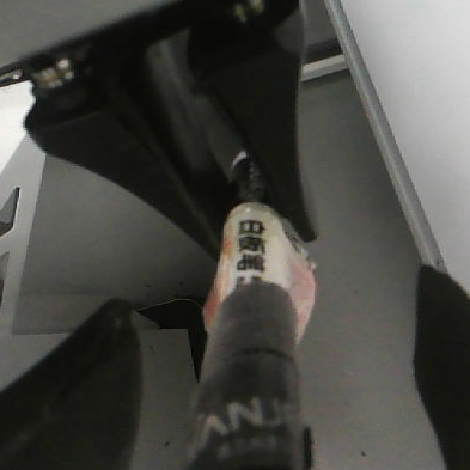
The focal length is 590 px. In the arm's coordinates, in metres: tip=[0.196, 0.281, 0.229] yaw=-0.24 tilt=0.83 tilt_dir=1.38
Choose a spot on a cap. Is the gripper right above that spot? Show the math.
Cap: at (250, 384)
Going straight down, the gripper lands at: (283, 339)
Offset right in the picture: about -0.004 m
Offset up in the picture: about -0.011 m
Picture right, in the arm's axes = (cos(yaw), sin(yaw)) = (cos(-0.24), sin(-0.24)) = (0.971, -0.238)
Picture up, in the arm's axes = (-sin(yaw), cos(yaw)) = (0.238, 0.971)
Move = offset right * picture right + offset up * picture up = -0.004 * (0.971, -0.238) + (-0.011) * (0.238, 0.971) = (-0.007, -0.010) m
Target = tip + move = (0.196, 0.281) + (-0.007, -0.010) = (0.189, 0.271) m
Length of the move = sqrt((-0.007)^2 + (-0.010)^2) = 0.012 m
Lined up (within 0.02 m)? 0.012 < 0.02, so yes
